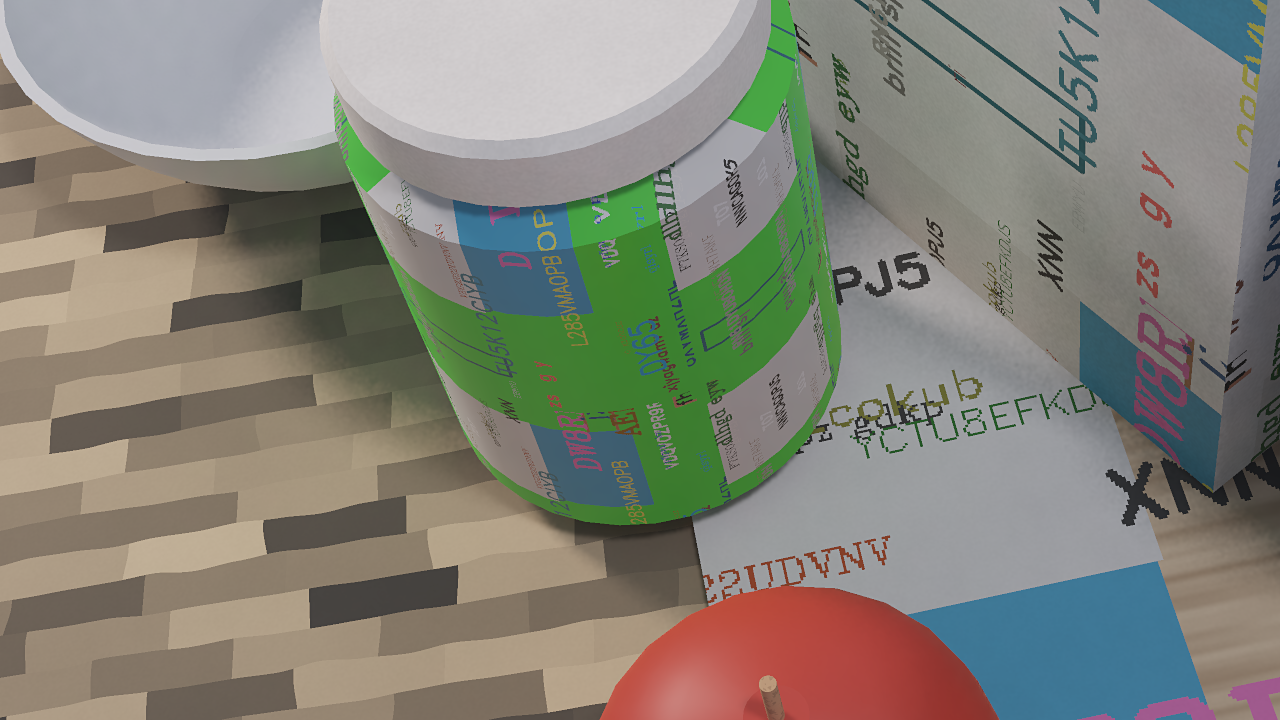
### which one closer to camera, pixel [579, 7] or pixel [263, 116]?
pixel [579, 7]

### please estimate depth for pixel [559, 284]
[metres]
around 0.316 m

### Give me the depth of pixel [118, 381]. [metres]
around 0.427 m

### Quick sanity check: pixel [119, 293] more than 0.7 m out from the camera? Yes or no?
no

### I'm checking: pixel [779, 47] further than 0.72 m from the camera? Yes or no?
no

